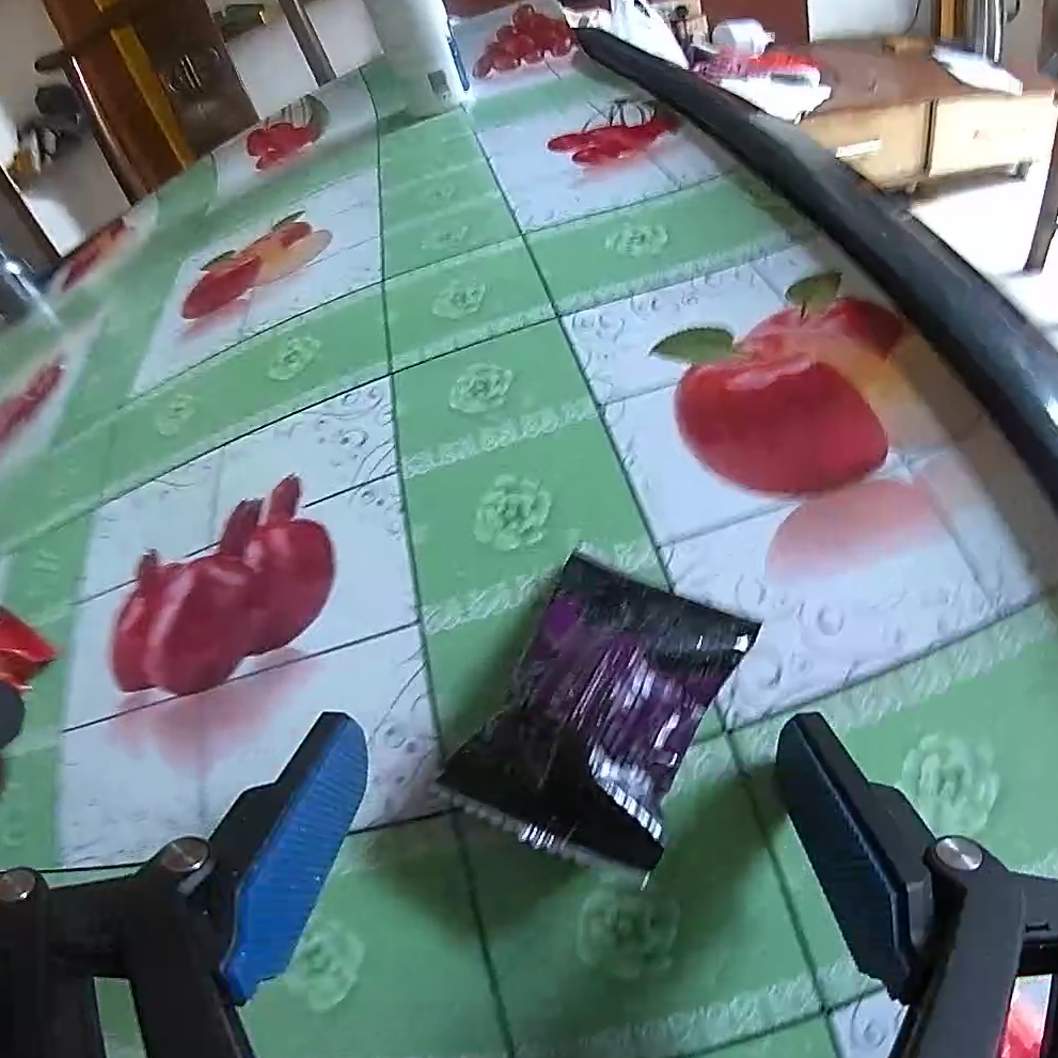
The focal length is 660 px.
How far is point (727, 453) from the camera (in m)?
0.161
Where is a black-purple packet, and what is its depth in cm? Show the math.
Pixel: (601, 709)
Endpoints: (513, 677), (687, 753)
Size in pixels = sqrt((687 - 513)^2 + (753 - 677)^2) = 190 px
Real size ≈ 3.6 cm
Distance from the camera = focal length * real size / size in pixels = 660 * 3.6 / 190 = 12.5 cm
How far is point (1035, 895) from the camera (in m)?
0.061
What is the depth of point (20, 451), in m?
0.260
